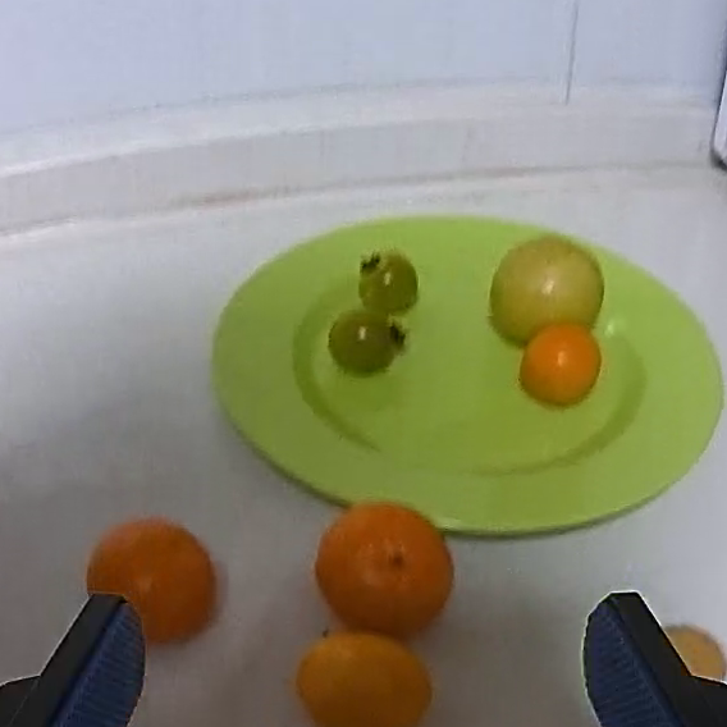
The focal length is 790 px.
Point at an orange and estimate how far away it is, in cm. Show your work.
Location: (385, 562)
Edges: (316, 554), (451, 582)
Size in the image = sqrt((451 - 316)^2 + (582 - 554)^2) = 138 px
Actual size: about 4.1 cm
Depth = focal length * actual size / size in the image = 790 * 4.1 / 138 = 23.5 cm
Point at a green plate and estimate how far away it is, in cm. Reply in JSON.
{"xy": [442, 435], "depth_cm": 30.9}
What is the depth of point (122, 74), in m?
0.431
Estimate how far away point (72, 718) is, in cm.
8.6
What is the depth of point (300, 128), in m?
0.468
